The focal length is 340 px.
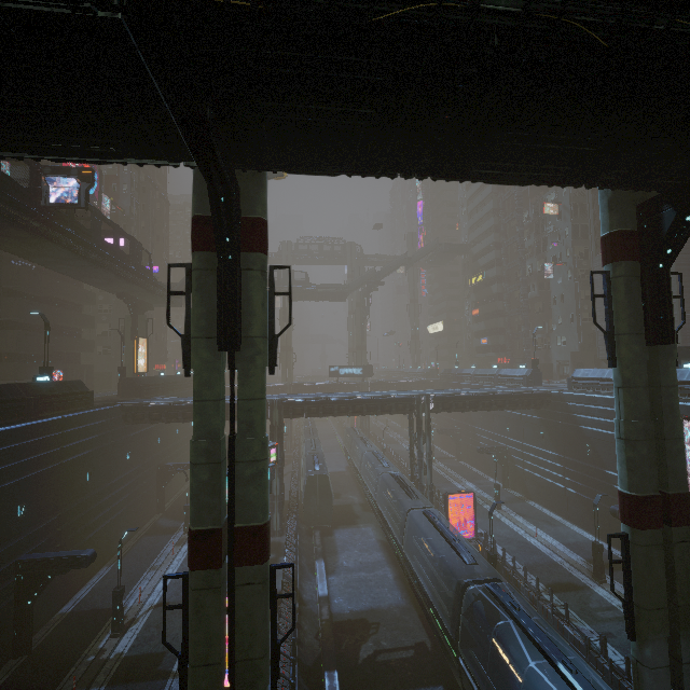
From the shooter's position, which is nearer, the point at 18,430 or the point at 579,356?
the point at 18,430

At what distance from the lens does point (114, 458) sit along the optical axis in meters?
28.2

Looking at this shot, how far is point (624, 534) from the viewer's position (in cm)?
1161

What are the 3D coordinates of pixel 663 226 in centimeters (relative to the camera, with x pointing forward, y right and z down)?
(1123, 1037, -384)

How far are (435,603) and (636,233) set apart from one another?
759 inches

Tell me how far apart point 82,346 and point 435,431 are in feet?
180

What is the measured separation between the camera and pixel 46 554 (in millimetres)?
18500

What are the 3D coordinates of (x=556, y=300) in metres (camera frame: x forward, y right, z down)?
(50.00, 30.70, -6.48)

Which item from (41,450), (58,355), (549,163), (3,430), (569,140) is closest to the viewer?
(569,140)

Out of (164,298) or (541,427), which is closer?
(541,427)

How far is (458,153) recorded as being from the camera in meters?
9.04

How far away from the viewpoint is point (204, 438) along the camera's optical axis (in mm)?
9875

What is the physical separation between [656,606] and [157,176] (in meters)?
81.9

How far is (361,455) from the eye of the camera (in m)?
42.7

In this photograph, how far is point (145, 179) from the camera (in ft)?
188

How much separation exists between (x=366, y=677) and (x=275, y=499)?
14961mm

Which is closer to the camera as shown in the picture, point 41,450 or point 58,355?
point 41,450

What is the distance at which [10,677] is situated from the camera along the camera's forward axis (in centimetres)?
1670

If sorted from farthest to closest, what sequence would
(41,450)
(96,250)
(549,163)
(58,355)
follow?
(58,355), (96,250), (41,450), (549,163)

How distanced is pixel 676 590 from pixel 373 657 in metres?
14.9

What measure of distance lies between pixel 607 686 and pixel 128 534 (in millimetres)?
34189

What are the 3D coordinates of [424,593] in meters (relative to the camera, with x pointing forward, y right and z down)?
(19.59, 4.50, 14.11)

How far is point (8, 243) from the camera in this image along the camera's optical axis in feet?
73.9
